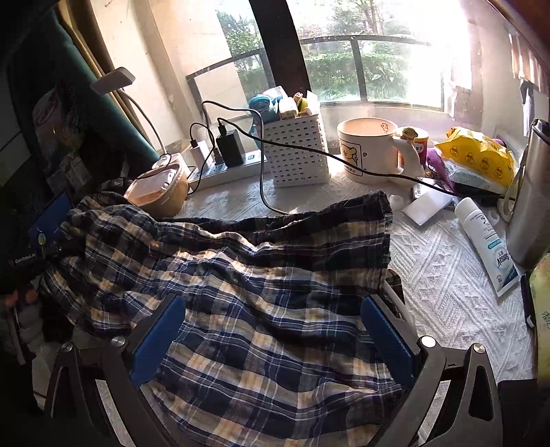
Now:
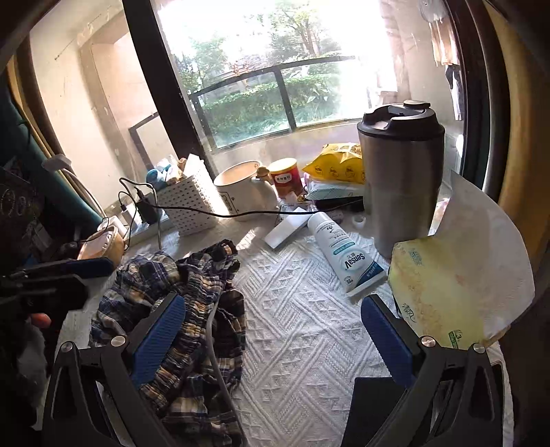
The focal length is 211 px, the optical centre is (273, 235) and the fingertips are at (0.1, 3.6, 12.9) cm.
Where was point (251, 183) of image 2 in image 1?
[392, 142]
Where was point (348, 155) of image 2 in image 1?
[486, 146]
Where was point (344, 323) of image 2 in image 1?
[494, 324]
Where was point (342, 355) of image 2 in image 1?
[492, 357]
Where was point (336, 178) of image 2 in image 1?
[469, 165]
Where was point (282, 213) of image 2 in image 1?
[428, 186]
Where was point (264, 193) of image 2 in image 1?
[407, 158]
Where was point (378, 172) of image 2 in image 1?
[543, 178]
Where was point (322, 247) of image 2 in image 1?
[473, 237]
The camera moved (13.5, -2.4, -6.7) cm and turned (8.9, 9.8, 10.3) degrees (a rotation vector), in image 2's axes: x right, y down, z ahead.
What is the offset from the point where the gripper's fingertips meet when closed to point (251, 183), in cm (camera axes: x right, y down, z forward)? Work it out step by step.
In image 1: (392, 142)
Lens distortion: too large to triangulate
Depth by eye ≈ 34.8 cm
Right of the camera ≈ -3.7 cm
Down from the camera ≈ -8.9 cm
From the fingertips = (right, down, depth) − fingertips = (-3.7, -8.9, 34.8) − (0.1, 3.6, 12.9) = (-3.8, -12.5, 21.9) cm
If I closed now, would that point be between the fingertips? no
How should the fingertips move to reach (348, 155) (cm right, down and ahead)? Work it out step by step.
In image 1: (486, 146)
Lens distortion: too large to triangulate
Depth by eye ≈ 30.3 cm
Right of the camera ≈ 11.8 cm
Down from the camera ≈ -12.8 cm
From the fingertips = (right, down, depth) − fingertips = (11.8, -12.8, 30.3) − (0.1, 3.6, 12.9) = (11.7, -16.4, 17.4) cm
If I closed now, would that point be between the fingertips? no
